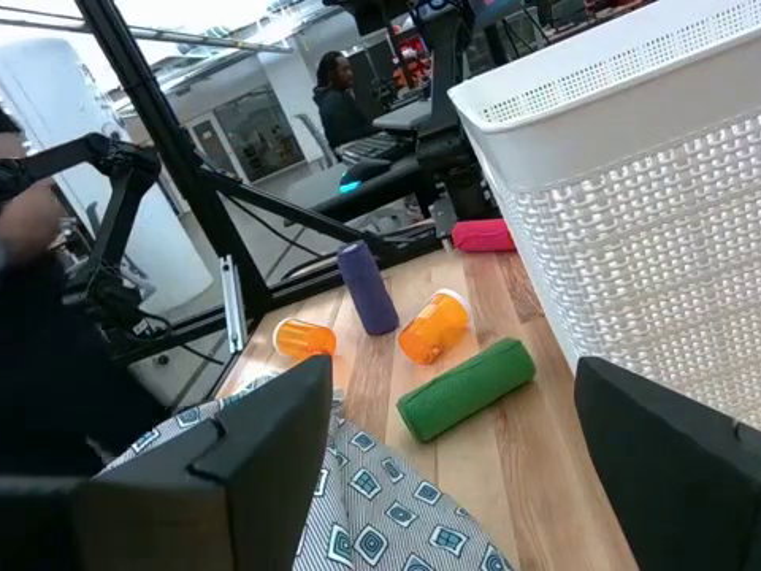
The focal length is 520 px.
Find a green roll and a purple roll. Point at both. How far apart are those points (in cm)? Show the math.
Green roll: pixel (457, 395), depth ≈ 38.4 cm
Purple roll: pixel (359, 267), depth ≈ 55.1 cm
Offset in the image plane ≈ 13.6 cm
Depth offset = 55.1 - 38.4 = 16.7 cm
Distance = sqrt(offset in the image plane^2 + depth offset^2) = sqrt(13.6^2 + 16.7^2) = 21.5 cm
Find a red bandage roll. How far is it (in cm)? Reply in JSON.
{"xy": [478, 235], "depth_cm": 68.0}
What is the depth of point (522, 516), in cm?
29.9
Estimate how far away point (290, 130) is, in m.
5.032
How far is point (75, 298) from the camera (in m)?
0.799
